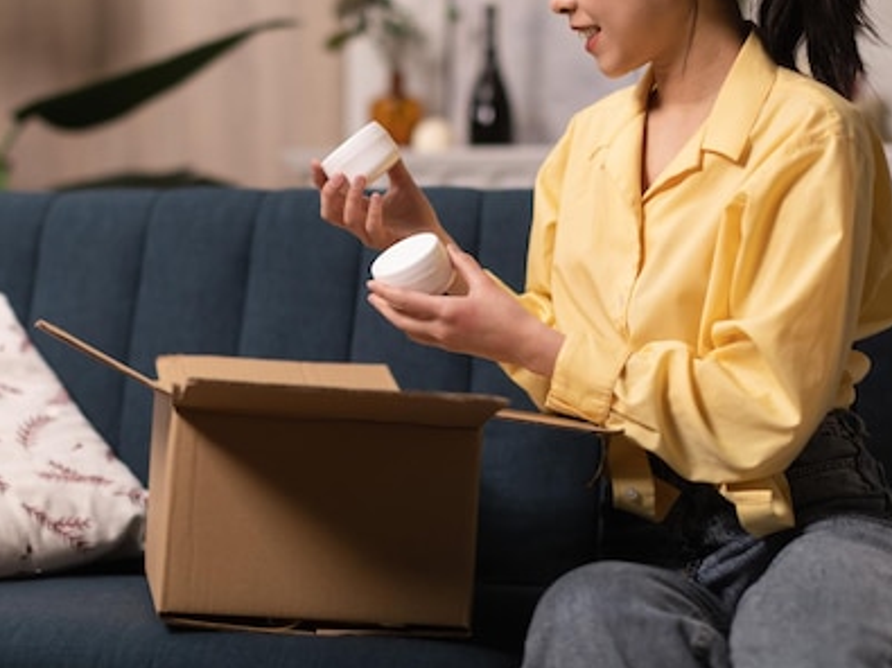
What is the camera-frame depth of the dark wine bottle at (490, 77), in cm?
404.3
